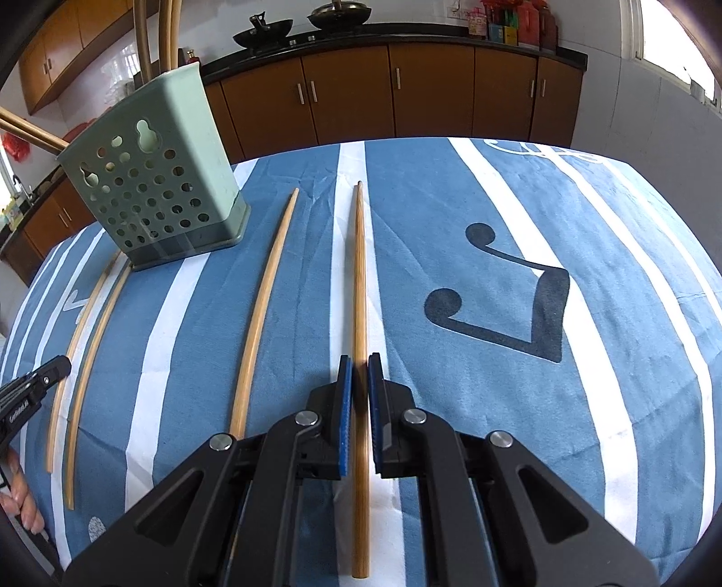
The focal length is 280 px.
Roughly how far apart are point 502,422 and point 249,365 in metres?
0.124

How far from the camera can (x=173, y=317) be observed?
0.528ft

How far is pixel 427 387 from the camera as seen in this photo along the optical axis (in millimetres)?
119

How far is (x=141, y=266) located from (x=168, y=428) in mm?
163

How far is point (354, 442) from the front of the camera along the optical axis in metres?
0.106

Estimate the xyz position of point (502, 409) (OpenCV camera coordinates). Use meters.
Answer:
(0.065, 0.053, 0.107)

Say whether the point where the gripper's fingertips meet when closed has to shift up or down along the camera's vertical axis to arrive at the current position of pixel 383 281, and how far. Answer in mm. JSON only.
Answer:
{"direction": "up", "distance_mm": 43}

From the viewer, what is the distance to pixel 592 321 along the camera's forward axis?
125 millimetres

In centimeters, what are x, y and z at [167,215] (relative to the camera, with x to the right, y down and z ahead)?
(-14.5, -5.8, 16.7)

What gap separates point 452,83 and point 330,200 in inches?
49.02

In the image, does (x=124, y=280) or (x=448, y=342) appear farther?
(x=124, y=280)

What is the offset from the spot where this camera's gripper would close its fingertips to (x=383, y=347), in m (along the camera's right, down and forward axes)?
(0.010, -0.010, 0.006)

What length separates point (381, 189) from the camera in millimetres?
222

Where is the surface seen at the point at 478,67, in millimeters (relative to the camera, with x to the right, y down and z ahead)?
(544, -1045, 884)

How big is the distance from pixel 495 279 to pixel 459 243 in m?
0.036

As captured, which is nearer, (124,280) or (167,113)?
(167,113)

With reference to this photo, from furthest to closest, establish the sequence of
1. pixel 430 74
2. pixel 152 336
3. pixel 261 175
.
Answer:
pixel 430 74 → pixel 261 175 → pixel 152 336

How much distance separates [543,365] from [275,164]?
12.14 inches

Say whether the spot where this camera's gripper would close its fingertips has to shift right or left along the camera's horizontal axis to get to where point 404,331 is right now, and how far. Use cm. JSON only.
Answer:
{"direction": "right", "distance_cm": 2.1}

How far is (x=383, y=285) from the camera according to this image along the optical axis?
15.9 cm

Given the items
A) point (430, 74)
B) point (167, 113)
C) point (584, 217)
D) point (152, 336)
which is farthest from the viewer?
point (430, 74)

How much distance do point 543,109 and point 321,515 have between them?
174.0cm

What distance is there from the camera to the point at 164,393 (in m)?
0.126

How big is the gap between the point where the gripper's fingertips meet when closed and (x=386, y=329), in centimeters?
2.5

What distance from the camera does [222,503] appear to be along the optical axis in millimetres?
45

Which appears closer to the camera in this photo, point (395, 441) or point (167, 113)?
point (395, 441)

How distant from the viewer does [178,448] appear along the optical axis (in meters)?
0.106
